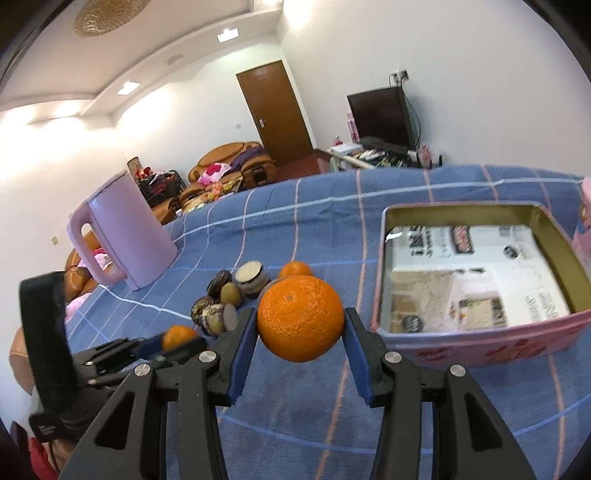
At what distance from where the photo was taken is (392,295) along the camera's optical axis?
190 millimetres

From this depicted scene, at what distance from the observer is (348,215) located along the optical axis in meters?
0.275

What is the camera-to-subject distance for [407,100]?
1137 mm

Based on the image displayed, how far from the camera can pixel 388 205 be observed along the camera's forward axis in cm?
25.4

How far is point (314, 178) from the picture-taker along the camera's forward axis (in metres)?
0.314

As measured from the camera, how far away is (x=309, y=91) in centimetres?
291.8

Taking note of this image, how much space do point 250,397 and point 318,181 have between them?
0.274 meters

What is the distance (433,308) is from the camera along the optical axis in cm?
16.3

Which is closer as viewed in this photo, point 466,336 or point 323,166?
point 466,336

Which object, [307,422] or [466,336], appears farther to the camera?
[307,422]

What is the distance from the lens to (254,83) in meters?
3.230

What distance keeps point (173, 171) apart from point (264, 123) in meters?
1.933

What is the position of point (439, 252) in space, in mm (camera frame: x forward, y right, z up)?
(204, 148, 2)

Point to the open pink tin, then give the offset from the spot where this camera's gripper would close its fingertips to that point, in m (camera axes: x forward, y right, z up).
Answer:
(480, 347), offset (-0.034, 0.109, -0.019)

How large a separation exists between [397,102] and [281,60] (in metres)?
3.441

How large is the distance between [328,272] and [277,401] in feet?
0.472

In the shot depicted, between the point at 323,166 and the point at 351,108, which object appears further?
the point at 323,166

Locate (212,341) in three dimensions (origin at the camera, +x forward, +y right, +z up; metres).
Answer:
(0.214, -0.090, -0.091)
